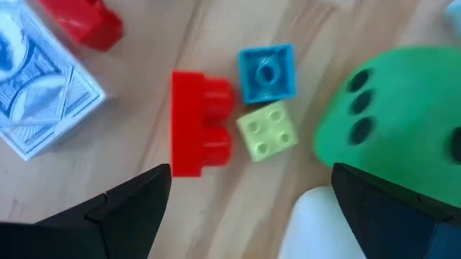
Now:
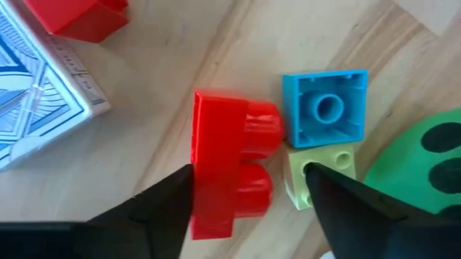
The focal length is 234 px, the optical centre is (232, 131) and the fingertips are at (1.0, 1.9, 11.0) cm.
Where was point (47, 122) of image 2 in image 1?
[77, 106]
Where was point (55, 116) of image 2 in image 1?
[82, 101]
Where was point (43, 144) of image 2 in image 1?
[75, 123]
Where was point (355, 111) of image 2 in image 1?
[287, 75]
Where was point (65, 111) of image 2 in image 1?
[88, 97]
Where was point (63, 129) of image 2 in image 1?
[87, 110]
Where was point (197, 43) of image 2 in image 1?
[172, 43]
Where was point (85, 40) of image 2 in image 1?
[97, 50]
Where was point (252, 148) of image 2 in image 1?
[212, 112]
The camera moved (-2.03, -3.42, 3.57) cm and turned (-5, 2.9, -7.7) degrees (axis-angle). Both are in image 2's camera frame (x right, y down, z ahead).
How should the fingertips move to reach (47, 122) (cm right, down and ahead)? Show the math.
Same point in image 1: (77, 106)
Lens distortion: small
With the camera's turn undone = (77, 106) rotated by (5, -2.9, 7.7) degrees = (63, 61)
Parallax in y = 61 - 122 = -61 px
Pixels from centre = 61 - 131 = -70 px
Depth = (focal length * move down - pixels from centre * move ahead) / parallax = (234 * (-3.42) - (-70) * 3.57) / (-61) = (-800.28 - (-249.9)) / (-61) = -550.38 / (-61) = 9.0 cm
Right of the camera = (x - centre x) * depth / focal length = (47 - 232) * 9.0 / 234 = -7.1 cm
Down from the camera = (y - centre y) * depth / focal length = (122 - 131) * 9.0 / 234 = -0.3 cm
Offset = (right, down, depth) - fingertips = (-7.1, -0.3, 9.0) - (1.0, 1.9, 11.0) = (-8.1, -2.2, -2.0) cm
Between the fingers? no
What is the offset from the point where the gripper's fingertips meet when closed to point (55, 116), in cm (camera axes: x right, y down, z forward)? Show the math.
Same point in image 1: (82, 101)
Lens distortion: small
With the camera's turn undone = (82, 101) rotated by (5, -2.9, 7.7) degrees = (69, 57)
Parallax in y = 57 - 116 = -59 px
Pixels from centre = 57 - 131 = -74 px
Depth = (focal length * move down - pixels from centre * move ahead) / parallax = (234 * (-3.42) - (-74) * 3.57) / (-59) = (-800.28 - (-264.18)) / (-59) = -536.1 / (-59) = 9.1 cm
Right of the camera = (x - centre x) * depth / focal length = (55 - 232) * 9.1 / 234 = -6.9 cm
Down from the camera = (y - centre y) * depth / focal length = (116 - 131) * 9.1 / 234 = -0.6 cm
Offset = (right, down, depth) - fingertips = (-6.9, -0.6, 9.1) - (1.0, 1.9, 11.0) = (-7.9, -2.5, -1.9) cm
Between the fingers? no
